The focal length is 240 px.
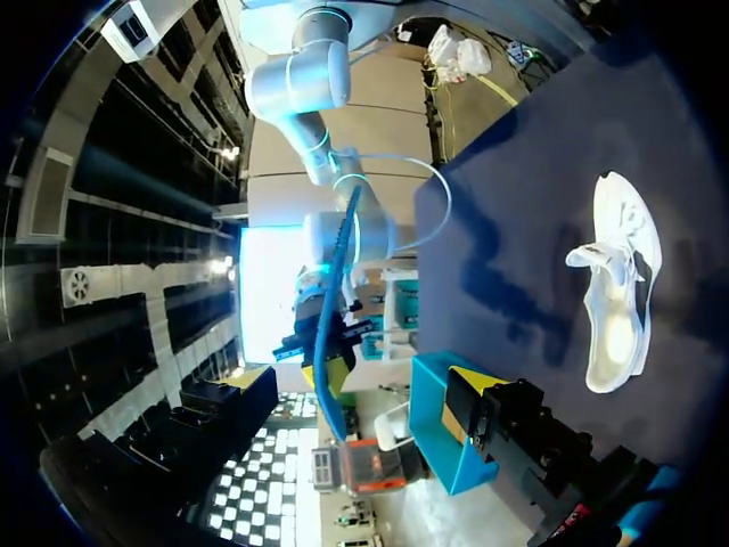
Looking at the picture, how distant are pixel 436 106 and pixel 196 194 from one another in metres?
5.489

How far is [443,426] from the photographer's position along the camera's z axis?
0.728 meters

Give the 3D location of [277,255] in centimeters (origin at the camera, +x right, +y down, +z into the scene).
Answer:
(-64.3, -17.6, 173.6)

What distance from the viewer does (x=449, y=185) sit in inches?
29.11

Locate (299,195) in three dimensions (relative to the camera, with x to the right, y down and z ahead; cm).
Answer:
(-56.9, -75.0, 201.7)

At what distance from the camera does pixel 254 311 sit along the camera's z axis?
1.696 m

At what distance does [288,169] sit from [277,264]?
3.078 ft

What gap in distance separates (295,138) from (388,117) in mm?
2217

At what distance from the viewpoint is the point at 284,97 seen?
0.976ft

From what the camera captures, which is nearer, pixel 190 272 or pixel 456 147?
pixel 456 147

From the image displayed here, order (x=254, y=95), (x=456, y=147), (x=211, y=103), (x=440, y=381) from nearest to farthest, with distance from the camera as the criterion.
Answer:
(x=254, y=95) → (x=440, y=381) → (x=456, y=147) → (x=211, y=103)

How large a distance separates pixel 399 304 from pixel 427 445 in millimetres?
1438

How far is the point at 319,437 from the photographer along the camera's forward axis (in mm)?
5758

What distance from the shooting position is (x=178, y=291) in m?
4.275

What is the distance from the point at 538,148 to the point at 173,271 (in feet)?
19.321

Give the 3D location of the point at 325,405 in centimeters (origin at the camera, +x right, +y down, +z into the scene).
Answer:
(-3.5, 11.9, 20.5)

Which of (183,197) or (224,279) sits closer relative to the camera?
(183,197)

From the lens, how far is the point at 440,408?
0.769m

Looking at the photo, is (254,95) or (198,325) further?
(198,325)

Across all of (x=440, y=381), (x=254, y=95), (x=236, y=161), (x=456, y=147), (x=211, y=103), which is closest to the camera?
(x=254, y=95)

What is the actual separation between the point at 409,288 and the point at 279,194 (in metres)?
1.423

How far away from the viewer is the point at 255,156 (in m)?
1.909

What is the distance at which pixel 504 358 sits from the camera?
489mm
